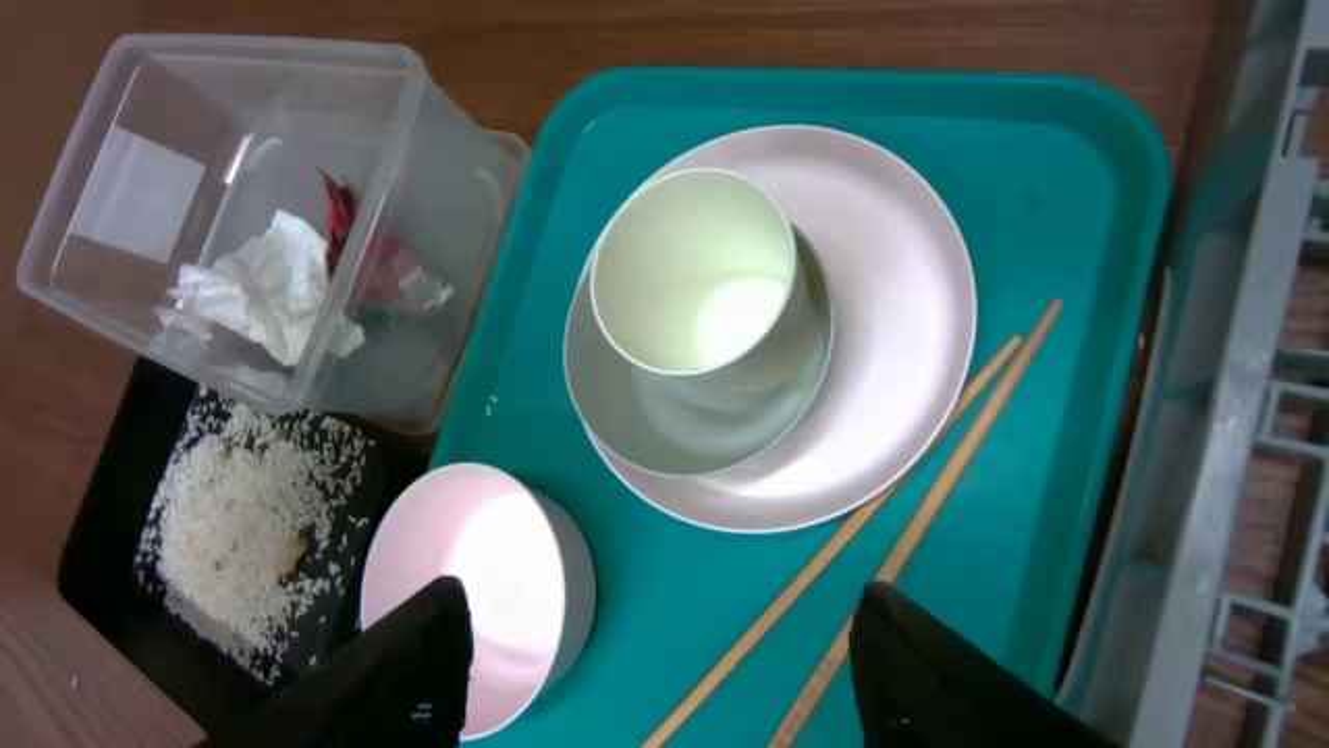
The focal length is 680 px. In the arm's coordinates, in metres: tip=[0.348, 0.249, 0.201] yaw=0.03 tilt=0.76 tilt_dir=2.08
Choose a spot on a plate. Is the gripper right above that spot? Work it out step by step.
Plate: at (904, 312)
Spot straight below the gripper: (863, 561)
Gap right in the image ≈ 0.024 m
Gap up in the image ≈ 0.100 m
Image right, in the arm's axes = (cos(yaw), sin(yaw)) = (cos(0.03), sin(0.03)) = (1.000, 0.030)
Image up, in the arm's axes = (-sin(yaw), cos(yaw)) = (-0.030, 1.000)
Move = gap right × image right + gap up × image up = 0.024 × (1.000, 0.030) + 0.100 × (-0.030, 1.000) = (0.021, 0.101) m
Target = tip + move = (0.348, 0.249) + (0.021, 0.101) = (0.369, 0.350) m
Distance to move = √(0.021² + 0.101²) = 0.103 m
Lined up (within 0.02 m)? 0.103 ≥ 0.02, so no
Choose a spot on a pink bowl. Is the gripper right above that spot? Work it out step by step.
Pink bowl: at (489, 582)
Spot straight below the gripper: (863, 561)
Gap right in the image ≈ -0.184 m
Gap up in the image ≈ -0.015 m
Image right, in the arm's axes = (cos(yaw), sin(yaw)) = (cos(0.03), sin(0.03)) = (1.000, 0.030)
Image up, in the arm's axes = (-sin(yaw), cos(yaw)) = (-0.030, 1.000)
Move = gap right × image right + gap up × image up = -0.184 × (1.000, 0.030) + (-0.015) × (-0.030, 1.000) = (-0.184, -0.021) m
Target = tip + move = (0.348, 0.249) + (-0.184, -0.021) = (0.164, 0.228) m
Distance to move = √((-0.184)² + (-0.021)²) = 0.185 m
Lined up (within 0.02 m)? 0.185 ≥ 0.02, so no
